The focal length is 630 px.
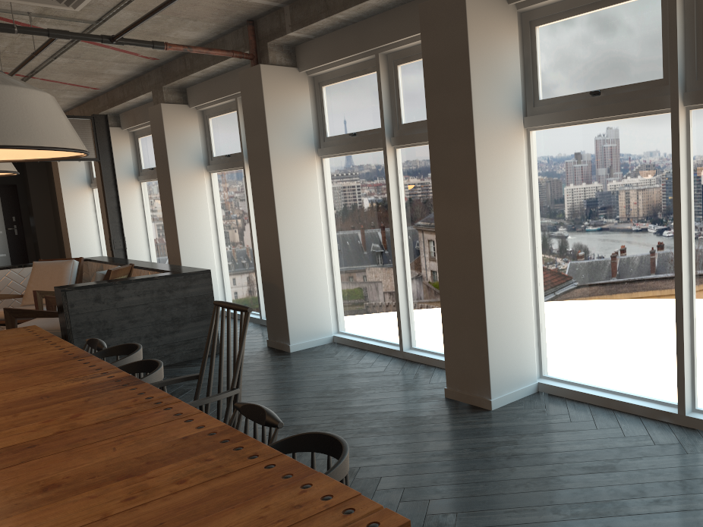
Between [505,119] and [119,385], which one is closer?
[119,385]

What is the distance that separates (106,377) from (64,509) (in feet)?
4.23

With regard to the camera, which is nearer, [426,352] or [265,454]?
[265,454]

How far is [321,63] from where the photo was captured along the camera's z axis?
604 centimetres

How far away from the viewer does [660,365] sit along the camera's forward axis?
350 cm

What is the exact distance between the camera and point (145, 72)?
353 inches

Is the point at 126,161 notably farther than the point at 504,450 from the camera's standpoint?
Yes

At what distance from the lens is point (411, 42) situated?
5042mm

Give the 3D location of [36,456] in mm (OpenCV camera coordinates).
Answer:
(-824, 535, 2076)

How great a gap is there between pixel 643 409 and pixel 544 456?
0.80 m

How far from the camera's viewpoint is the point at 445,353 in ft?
14.6

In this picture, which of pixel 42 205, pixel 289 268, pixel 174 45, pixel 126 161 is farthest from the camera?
pixel 42 205

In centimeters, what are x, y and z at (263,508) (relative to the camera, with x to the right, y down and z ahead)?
(-18, 54, 149)

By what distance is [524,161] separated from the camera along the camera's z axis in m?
4.14

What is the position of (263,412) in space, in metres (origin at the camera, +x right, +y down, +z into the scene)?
(-0.29, 0.53, 2.43)

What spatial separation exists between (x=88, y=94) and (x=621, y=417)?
9441 mm

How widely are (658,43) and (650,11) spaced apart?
0.63 ft

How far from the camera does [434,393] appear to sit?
4.59 meters

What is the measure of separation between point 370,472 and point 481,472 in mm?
599

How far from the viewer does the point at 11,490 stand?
185cm

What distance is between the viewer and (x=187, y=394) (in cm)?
546

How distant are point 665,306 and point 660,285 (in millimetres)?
131

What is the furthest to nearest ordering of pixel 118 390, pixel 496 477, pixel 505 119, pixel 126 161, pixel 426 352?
pixel 126 161 → pixel 426 352 → pixel 505 119 → pixel 496 477 → pixel 118 390
